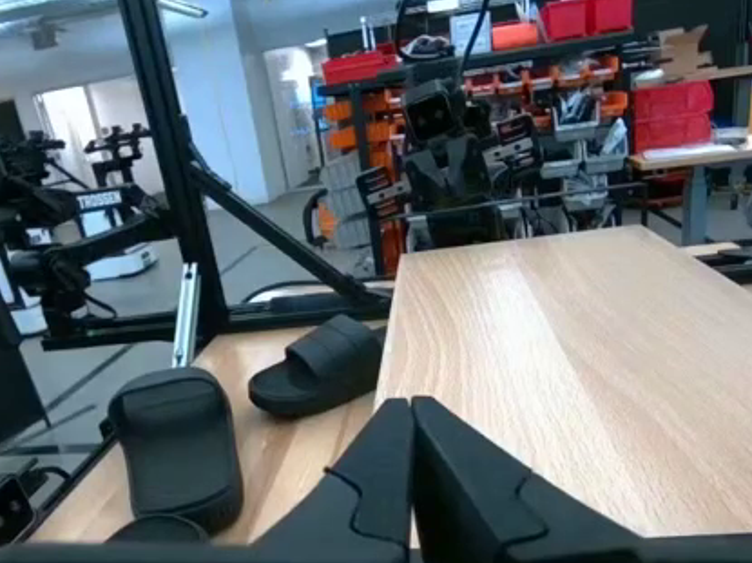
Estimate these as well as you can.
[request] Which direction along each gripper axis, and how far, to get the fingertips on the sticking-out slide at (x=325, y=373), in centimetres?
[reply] left: 3.5 cm, down: 18.9 cm and forward: 40.5 cm
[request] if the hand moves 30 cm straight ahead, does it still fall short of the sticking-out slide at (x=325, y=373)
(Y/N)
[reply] Y
